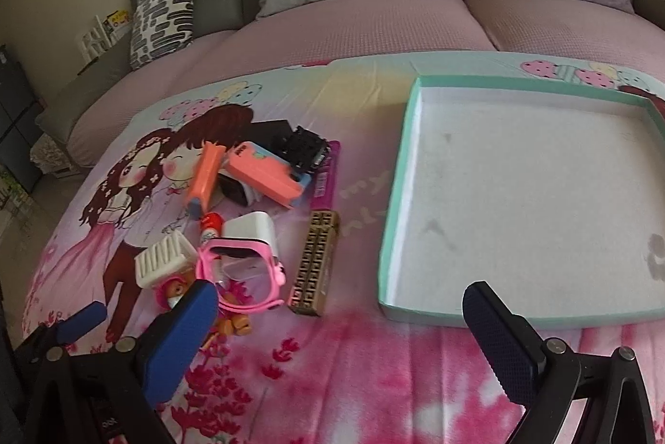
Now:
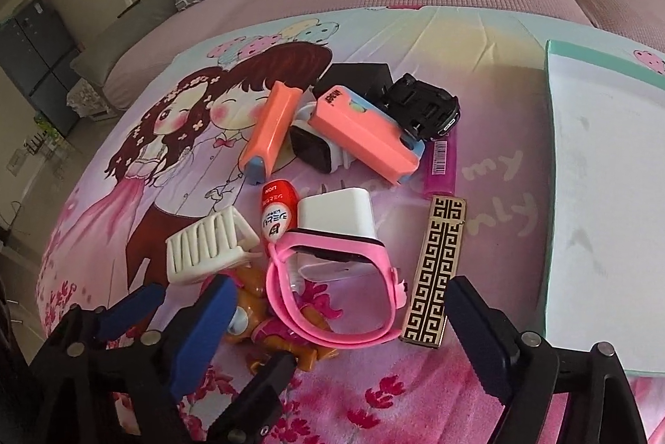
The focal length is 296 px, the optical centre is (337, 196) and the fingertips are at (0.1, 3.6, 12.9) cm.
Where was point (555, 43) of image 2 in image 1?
[426, 78]
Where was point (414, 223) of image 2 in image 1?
[303, 232]
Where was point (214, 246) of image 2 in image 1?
[166, 256]
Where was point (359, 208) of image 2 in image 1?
[259, 224]
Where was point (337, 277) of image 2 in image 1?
[251, 275]
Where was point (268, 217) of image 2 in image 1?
[203, 238]
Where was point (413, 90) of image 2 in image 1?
[301, 138]
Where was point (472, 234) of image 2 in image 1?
[345, 236]
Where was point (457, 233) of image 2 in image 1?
[326, 234]
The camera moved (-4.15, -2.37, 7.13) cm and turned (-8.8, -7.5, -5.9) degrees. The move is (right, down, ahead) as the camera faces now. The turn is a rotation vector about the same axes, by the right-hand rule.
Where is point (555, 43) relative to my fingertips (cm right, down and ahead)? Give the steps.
In image 1: (426, 78)
Lens distortion: too large to triangulate
Depth ≈ 16.6 cm
Right of the camera ≈ 17.5 cm
Down from the camera ≈ -12.3 cm
Offset = (right, down, depth) − fingertips = (17.5, -12.3, 16.6) − (0.1, 3.6, 12.9) = (17.4, -15.9, 3.7) cm
Is that point where the fingertips would close? no
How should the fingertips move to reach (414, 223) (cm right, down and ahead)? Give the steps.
In image 1: (303, 232)
Lens distortion: small
With the camera's turn undone = (303, 232) rotated by (8.8, 7.5, 5.9) degrees = (341, 185)
Parallax in x = 341 − 414 = -73 px
Pixels from centre = 341 − 337 = 4 px
Depth = (focal length × move right − pixels from centre × move ahead) / parallax = (296 × (-4.15) − 4 × 7.13) / (-73) = (-1228.4 − 28.52) / (-73) = -1256.92 / (-73) = 17.2 cm
Right of the camera = (x − centre x) × depth / focal length = (414 − 337) × 17.2 / 296 = 4.5 cm
Down from the camera = (y − centre y) × depth / focal length = (223 − 196) × 17.2 / 296 = 1.6 cm
Offset = (right, down, depth) − fingertips = (4.5, 1.6, 17.2) − (0.1, 3.6, 12.9) = (4.4, -2.0, 4.3) cm
Is that point where the fingertips would close? no
